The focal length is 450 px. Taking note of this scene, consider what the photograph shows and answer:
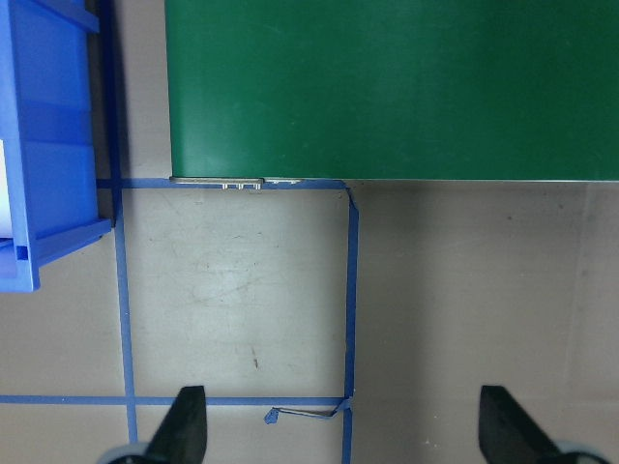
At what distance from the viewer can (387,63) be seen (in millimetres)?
374

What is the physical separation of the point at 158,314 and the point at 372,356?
24.0cm

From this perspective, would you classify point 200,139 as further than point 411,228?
No

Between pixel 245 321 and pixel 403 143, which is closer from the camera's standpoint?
pixel 403 143

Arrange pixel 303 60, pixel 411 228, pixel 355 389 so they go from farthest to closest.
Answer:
pixel 355 389
pixel 411 228
pixel 303 60

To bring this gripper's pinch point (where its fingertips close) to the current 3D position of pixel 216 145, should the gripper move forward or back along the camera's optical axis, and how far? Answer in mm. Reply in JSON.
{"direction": "forward", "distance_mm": 224}

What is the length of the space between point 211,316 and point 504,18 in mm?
399

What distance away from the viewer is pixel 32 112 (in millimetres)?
348

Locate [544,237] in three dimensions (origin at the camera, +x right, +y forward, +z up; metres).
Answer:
(0.243, 0.471, -0.006)

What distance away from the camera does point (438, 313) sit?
0.49 metres

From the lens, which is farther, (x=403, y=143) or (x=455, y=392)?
(x=455, y=392)

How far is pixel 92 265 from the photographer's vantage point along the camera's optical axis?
478mm

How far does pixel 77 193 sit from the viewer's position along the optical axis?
1.383 ft

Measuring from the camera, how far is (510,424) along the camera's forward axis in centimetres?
12.3

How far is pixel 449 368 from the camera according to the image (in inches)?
19.63

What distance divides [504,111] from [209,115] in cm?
25.1

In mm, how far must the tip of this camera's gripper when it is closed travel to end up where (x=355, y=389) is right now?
366

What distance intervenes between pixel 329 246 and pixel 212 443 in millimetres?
268

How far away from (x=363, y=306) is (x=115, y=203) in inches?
11.17

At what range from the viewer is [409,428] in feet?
1.68

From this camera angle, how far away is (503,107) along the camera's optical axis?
38.0 cm

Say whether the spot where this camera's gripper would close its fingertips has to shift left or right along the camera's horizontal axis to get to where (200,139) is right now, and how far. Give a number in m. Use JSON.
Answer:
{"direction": "left", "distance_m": 0.109}

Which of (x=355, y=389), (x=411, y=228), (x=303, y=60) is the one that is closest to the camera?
(x=303, y=60)

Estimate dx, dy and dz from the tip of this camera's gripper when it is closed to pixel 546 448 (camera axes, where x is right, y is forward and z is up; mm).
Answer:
(46, -50, 4)

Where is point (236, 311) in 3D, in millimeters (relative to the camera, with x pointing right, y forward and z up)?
(-84, 488, -88)

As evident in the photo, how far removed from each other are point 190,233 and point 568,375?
1.466ft

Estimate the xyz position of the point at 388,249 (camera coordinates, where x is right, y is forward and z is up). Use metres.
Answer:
(0.079, 0.475, -0.020)
